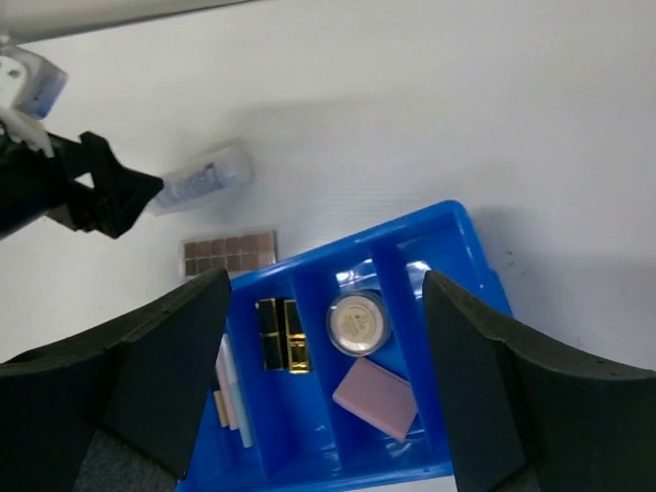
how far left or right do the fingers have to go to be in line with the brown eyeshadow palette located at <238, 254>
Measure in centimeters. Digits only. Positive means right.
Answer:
-11.4
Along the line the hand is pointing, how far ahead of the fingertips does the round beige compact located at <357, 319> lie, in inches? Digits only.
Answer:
4.5
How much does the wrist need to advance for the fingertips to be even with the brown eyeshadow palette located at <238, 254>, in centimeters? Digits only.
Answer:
21.5
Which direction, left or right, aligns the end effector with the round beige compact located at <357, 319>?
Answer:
right
